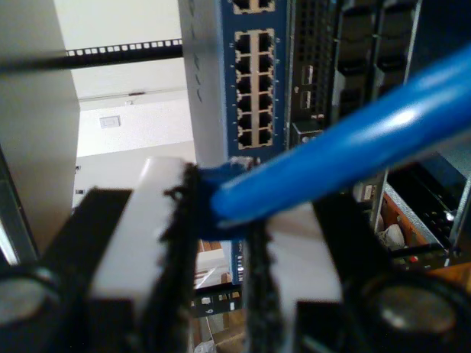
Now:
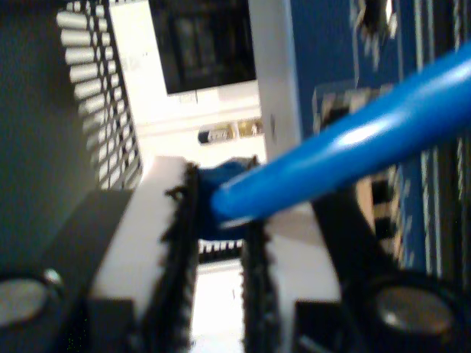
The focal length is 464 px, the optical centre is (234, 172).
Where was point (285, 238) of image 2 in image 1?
moved
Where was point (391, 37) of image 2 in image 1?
out of view
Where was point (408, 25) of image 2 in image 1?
out of view
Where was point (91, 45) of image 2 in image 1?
out of view
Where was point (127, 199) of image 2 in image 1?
on the gripper
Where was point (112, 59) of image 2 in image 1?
out of view
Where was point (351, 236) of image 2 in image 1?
on the gripper
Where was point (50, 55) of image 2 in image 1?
out of view
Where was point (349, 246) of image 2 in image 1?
on the gripper
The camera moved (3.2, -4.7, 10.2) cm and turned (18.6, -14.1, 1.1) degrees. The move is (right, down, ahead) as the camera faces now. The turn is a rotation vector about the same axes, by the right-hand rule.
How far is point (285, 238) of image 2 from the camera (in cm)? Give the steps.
In image 1: it moved, so can't triangulate
Depth ≈ 7.8 cm
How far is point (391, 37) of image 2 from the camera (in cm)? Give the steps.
In image 1: out of view, so can't triangulate
Depth ≈ 17.2 cm
